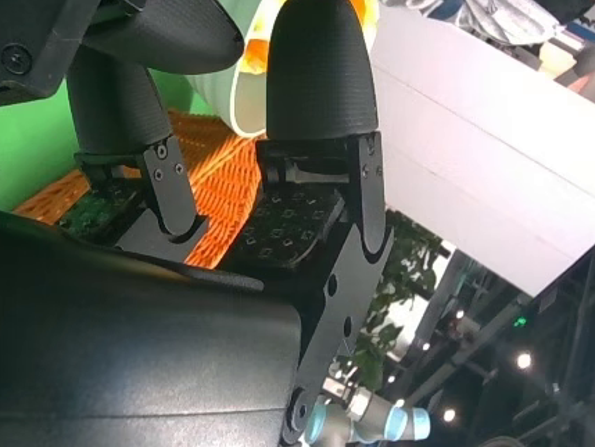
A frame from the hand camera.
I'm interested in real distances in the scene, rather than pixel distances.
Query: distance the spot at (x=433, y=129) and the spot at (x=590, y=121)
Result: 2.2 ft
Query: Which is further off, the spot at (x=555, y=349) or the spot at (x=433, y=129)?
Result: the spot at (x=555, y=349)
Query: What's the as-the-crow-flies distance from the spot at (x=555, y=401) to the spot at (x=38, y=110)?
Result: 15.4 ft
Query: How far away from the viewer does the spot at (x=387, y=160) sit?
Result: 9.1 ft
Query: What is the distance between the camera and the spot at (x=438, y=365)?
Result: 19.3 ft
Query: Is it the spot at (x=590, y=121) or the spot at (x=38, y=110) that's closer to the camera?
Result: the spot at (x=38, y=110)
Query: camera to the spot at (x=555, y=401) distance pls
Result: 13.9 ft
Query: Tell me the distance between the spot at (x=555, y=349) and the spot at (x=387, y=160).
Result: 9.6 ft
